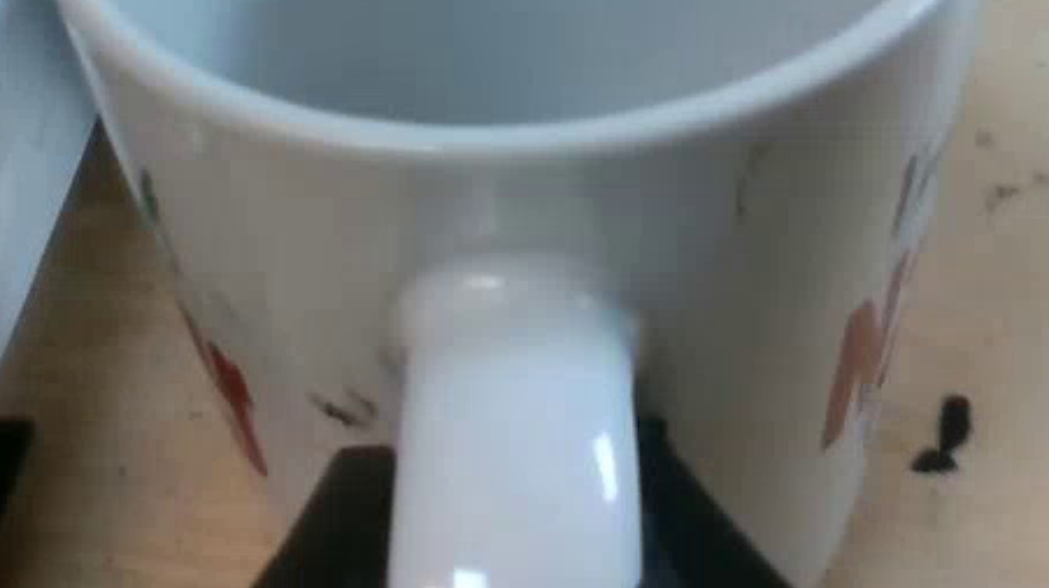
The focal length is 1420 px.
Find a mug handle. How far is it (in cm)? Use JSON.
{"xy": [512, 579], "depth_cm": 8.6}
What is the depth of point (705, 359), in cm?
11.9
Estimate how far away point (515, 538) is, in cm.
8.8
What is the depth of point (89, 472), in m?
0.21
